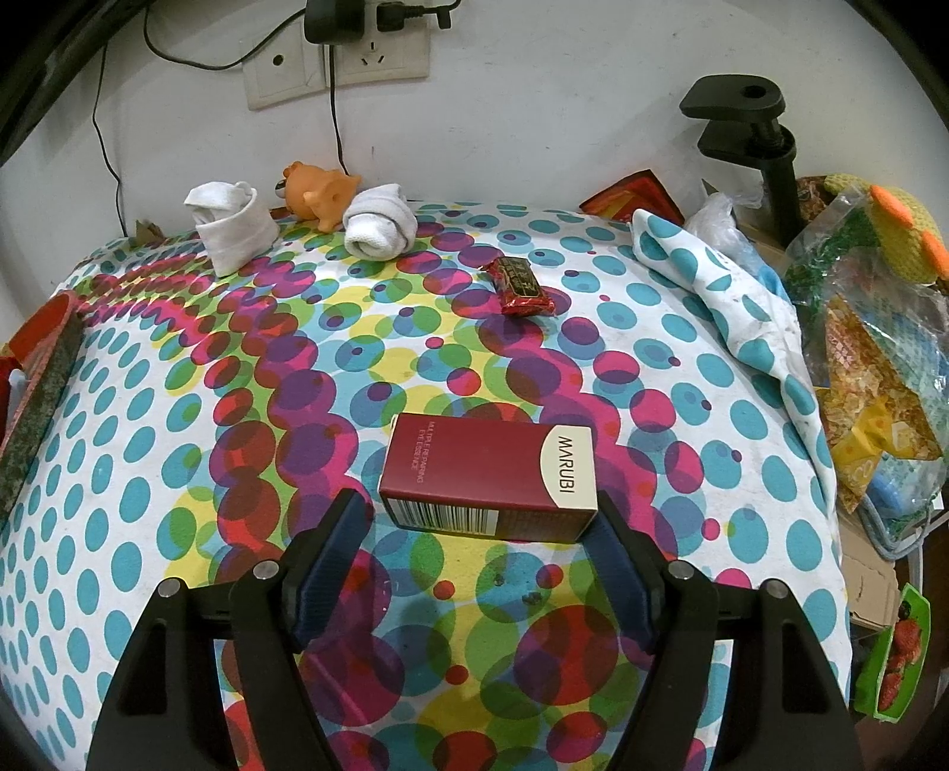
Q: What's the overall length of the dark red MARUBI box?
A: 0.061 metres
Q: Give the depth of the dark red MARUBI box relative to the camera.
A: 0.102 metres
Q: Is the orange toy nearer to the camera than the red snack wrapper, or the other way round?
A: the red snack wrapper
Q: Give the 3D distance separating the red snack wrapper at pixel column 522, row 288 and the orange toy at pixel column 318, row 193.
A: 0.178 metres
